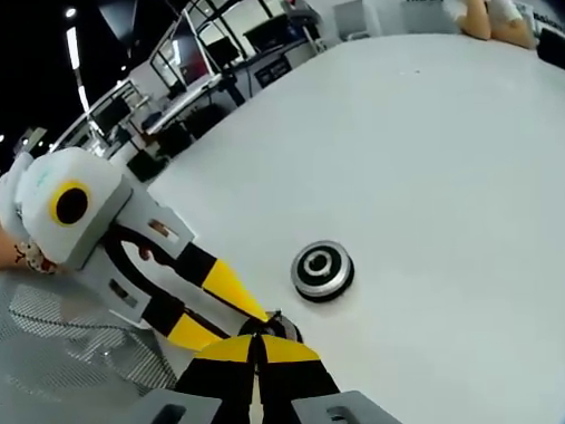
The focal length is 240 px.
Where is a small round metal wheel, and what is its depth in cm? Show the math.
Pixel: (323, 268)
Edges: (296, 289), (346, 254)
Size in pixels = sqrt((346 - 296)^2 + (289 - 254)^2) = 61 px
Real size ≈ 4.1 cm
Depth = focal length * real size / size in pixels = 240 * 4.1 / 61 = 16.1 cm
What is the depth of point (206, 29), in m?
3.239
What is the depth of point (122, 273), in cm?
13.8
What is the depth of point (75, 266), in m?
0.125
